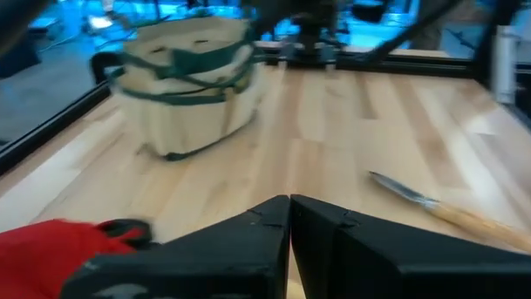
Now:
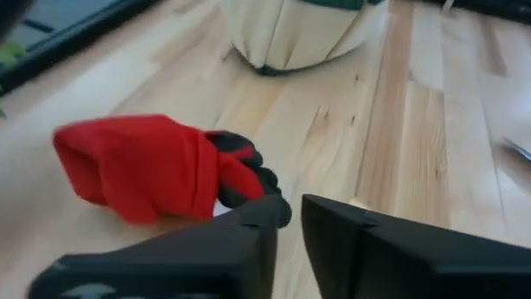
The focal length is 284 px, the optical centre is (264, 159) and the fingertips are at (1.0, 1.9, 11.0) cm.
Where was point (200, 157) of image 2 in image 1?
[86, 246]
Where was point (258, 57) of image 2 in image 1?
[161, 147]
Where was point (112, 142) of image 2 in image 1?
out of view
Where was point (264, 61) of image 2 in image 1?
[167, 150]
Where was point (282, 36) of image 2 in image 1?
[171, 132]
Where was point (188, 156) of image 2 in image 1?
[76, 247]
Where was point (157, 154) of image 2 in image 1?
[49, 251]
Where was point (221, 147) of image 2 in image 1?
[110, 234]
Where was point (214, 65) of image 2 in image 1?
[129, 160]
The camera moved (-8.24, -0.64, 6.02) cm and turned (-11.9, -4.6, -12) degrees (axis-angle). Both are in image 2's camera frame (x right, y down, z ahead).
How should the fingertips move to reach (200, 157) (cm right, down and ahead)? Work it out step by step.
Same point in image 1: (86, 246)
Lens distortion: small
Without the rotation = (86, 246) rotated by (11.9, 4.6, 12) degrees = (113, 149)
Shift in x = 113 − 200 = -87 px
Pixels from centre = 113 − 264 = -151 px
Depth = (focal length × move right − pixels from centre × move ahead) ÷ shift = (284 × (-8.24) − (-151) × 6.02) ÷ (-87) = (-2340.16 − (-909.02)) ÷ (-87) = -1431.14 ÷ (-87) = 16.4 cm
Right of the camera = (x − centre x) × depth ÷ focal length = (200 − 264) × 16.4 ÷ 284 = -3.7 cm
Down from the camera = (y − centre y) × depth ÷ focal length = (157 − 159) × 16.4 ÷ 284 = -0.1 cm
From the fingertips = (right, down, depth) − fingertips = (-3.7, -0.1, 16.4) − (1.0, 1.9, 11.0) = (-4.7, -2.0, 5.4) cm
Would closing now pinch that exact spot? no
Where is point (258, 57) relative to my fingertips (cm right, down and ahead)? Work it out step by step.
Same point in image 1: (161, 147)
Lens distortion: small
Without the rotation = (161, 147) rotated by (11.9, 4.6, 12) degrees = (194, 69)
Shift in x = 194 − 258 = -64 px
Pixels from centre = 194 − 264 = -70 px
Depth = (focal length × move right − pixels from centre × move ahead) ÷ shift = (284 × (-8.24) − (-70) × 6.02) ÷ (-64) = (-2340.16 − (-421.4)) ÷ (-64) = -1918.76 ÷ (-64) = 30.0 cm
Right of the camera = (x − centre x) × depth ÷ focal length = (258 − 264) × 30.0 ÷ 284 = -0.6 cm
Down from the camera = (y − centre y) × depth ÷ focal length = (57 − 159) × 30.0 ÷ 284 = -10.8 cm
From the fingertips = (right, down, depth) − fingertips = (-0.6, -10.8, 30.0) − (1.0, 1.9, 11.0) = (-1.6, -12.7, 19.0) cm
Would closing now pinch that exact spot? no
